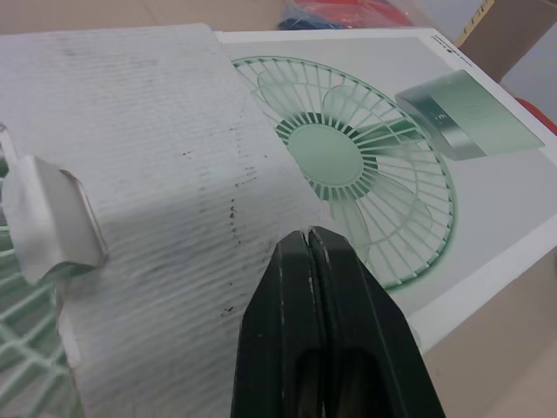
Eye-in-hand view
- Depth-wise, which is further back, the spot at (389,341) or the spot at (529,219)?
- the spot at (529,219)
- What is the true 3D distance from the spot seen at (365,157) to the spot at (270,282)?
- approximately 74 mm
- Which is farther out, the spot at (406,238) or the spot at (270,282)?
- the spot at (406,238)
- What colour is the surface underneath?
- Beige or light tan
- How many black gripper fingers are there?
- Two
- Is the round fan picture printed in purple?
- No, the round fan picture is printed in green.
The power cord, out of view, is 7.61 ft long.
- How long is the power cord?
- 7.61 ft
